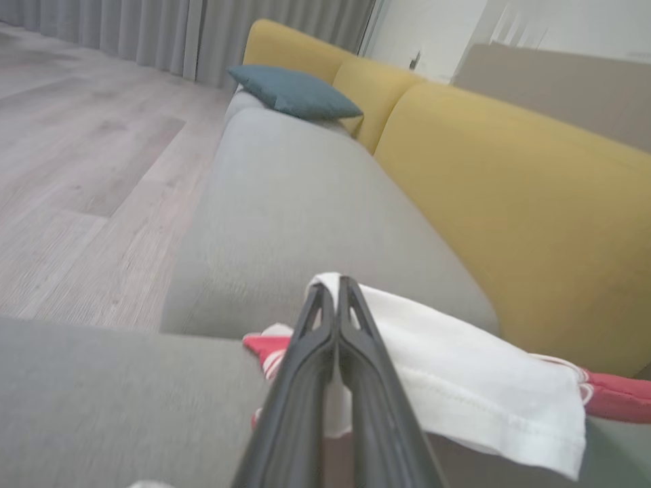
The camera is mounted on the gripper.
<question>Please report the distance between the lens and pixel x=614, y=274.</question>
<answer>48.6 centimeters</answer>
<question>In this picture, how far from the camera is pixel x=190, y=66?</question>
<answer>307.2 centimeters</answer>
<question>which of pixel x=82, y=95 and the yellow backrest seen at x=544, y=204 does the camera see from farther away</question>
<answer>pixel x=82, y=95</answer>
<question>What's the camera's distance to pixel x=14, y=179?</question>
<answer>100.7 centimeters</answer>
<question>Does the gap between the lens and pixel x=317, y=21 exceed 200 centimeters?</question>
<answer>yep</answer>
